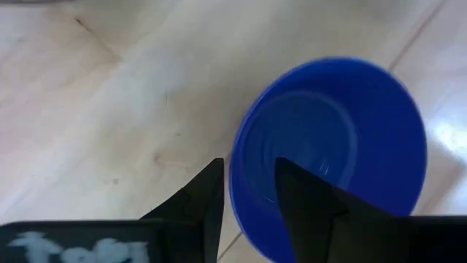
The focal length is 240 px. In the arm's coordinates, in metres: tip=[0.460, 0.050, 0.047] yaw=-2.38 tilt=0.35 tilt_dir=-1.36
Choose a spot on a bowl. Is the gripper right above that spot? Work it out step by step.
Bowl: pixel (306, 131)
Going straight down, the gripper lands at: (235, 155)
Error right in the image ≈ 0.052 m
Error up in the image ≈ 0.014 m
Image right, in the arm's axes = (cos(yaw), sin(yaw)) = (cos(-2.38), sin(-2.38)) = (-0.724, -0.690)
Image up, in the arm's axes = (-sin(yaw), cos(yaw)) = (0.690, -0.724)
Move = error right × image right + error up × image up = 0.052 × (-0.724, -0.690) + 0.014 × (0.690, -0.724) = (-0.028, -0.046) m
Goal = tip + move = (0.460, 0.050) + (-0.028, -0.046) = (0.432, 0.004) m
Distance to move = √((-0.028)² + (-0.046)²) = 0.054 m
Lined up (within 0.02 m)? 0.054 ≥ 0.02, so no
